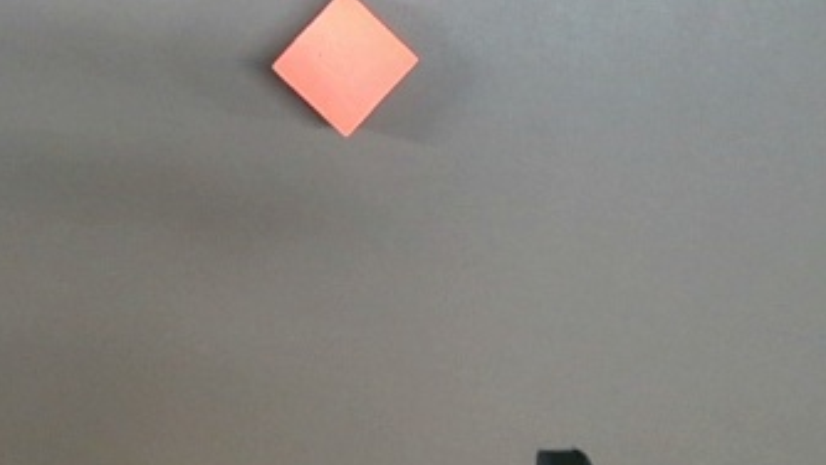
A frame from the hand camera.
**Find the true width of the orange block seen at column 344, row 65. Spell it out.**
Two inches.

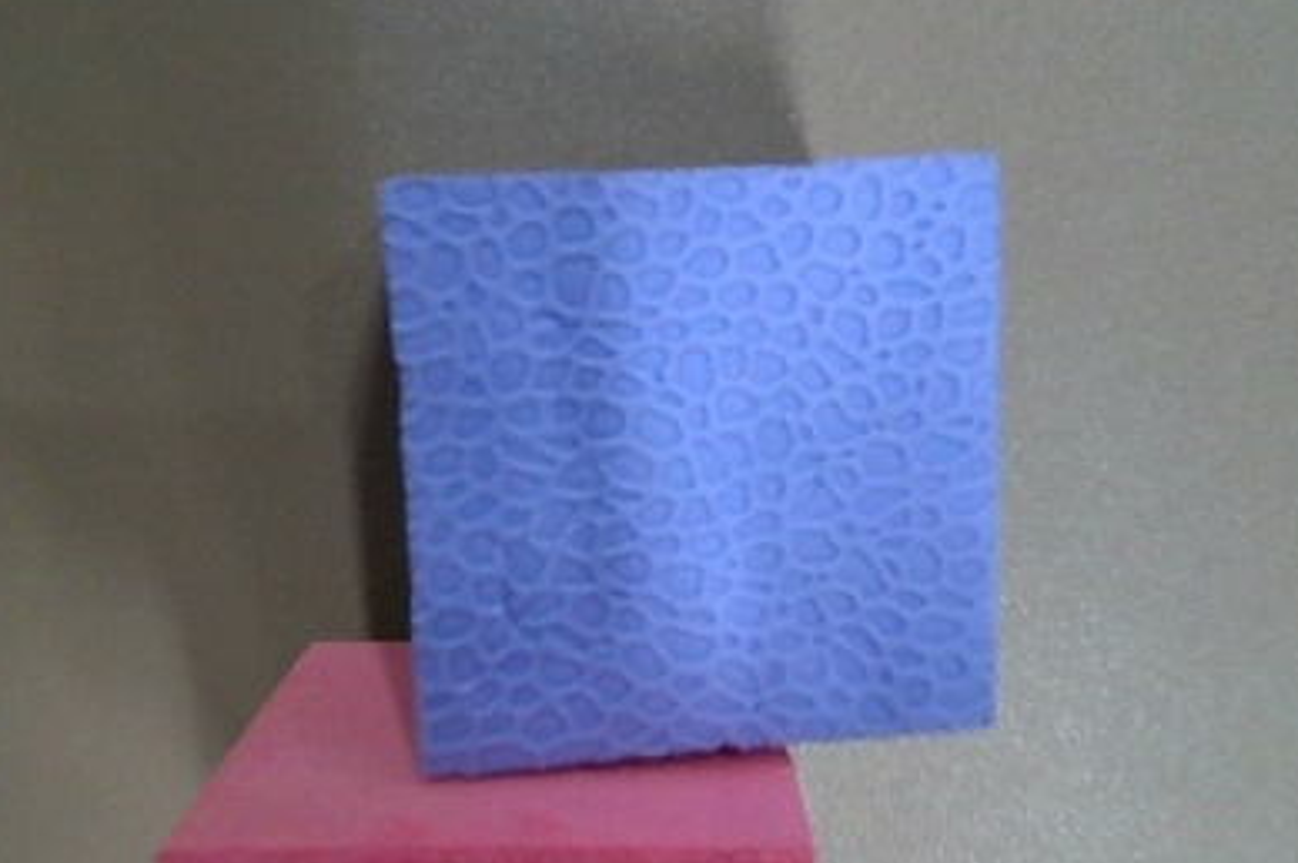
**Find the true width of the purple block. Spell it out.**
Two inches.

